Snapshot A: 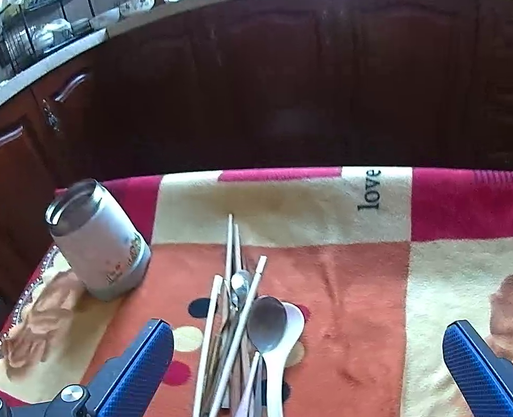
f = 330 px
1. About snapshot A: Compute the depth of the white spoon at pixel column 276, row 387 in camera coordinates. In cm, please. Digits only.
25
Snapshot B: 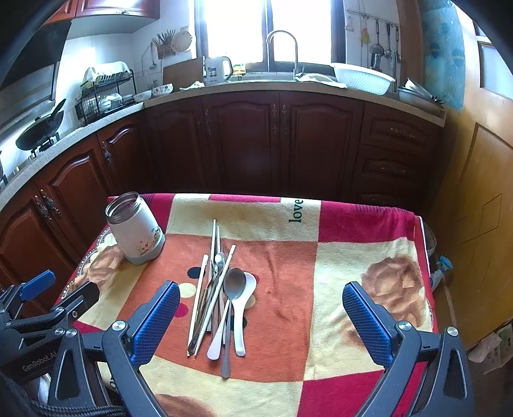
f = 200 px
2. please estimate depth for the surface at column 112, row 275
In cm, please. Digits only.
34
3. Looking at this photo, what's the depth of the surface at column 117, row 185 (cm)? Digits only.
85
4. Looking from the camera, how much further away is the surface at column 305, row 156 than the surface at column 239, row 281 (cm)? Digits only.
64
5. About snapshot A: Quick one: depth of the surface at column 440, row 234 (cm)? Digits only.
32
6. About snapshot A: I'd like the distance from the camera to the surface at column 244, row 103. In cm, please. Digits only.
107
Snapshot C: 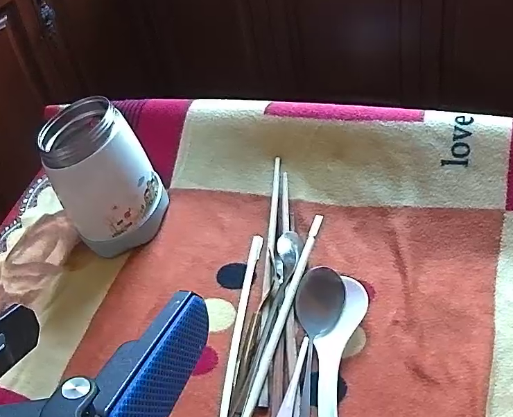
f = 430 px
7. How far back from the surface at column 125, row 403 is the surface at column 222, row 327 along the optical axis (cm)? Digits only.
26
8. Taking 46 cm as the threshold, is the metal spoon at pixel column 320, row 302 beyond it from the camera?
No.
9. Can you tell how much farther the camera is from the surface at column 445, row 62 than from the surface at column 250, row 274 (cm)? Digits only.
58
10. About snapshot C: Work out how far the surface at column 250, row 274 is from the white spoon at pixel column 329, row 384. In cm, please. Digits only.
12
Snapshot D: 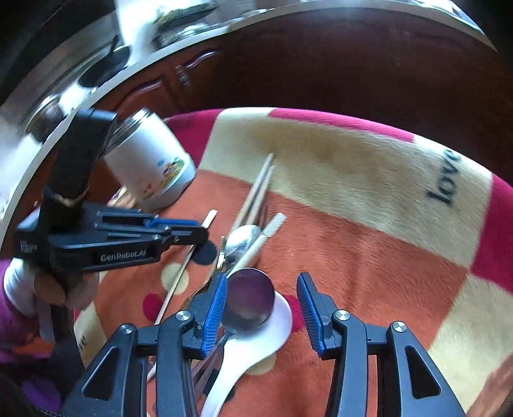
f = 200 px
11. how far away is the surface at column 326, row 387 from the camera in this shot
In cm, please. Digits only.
9
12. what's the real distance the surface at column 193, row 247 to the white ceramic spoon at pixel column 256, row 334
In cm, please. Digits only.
11
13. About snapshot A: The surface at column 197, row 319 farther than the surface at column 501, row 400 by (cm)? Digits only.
28
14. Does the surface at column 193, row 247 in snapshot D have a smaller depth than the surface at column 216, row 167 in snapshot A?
Yes.
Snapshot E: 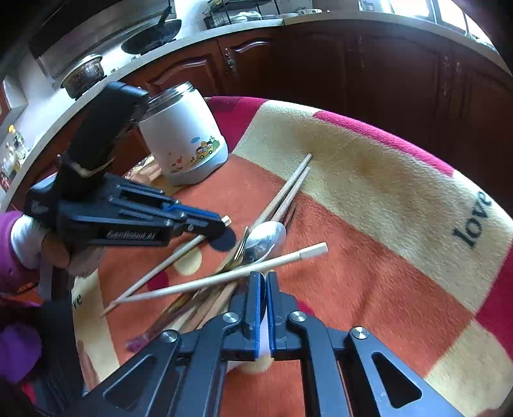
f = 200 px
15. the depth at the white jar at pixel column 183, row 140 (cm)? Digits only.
21
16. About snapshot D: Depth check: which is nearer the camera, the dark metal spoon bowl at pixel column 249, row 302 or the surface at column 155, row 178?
dark metal spoon bowl at pixel column 249, row 302
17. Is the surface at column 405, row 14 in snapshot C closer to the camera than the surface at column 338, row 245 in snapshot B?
No.
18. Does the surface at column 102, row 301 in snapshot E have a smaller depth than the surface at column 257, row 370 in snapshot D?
No.
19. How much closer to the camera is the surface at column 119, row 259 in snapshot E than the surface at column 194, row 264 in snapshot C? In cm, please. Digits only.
18
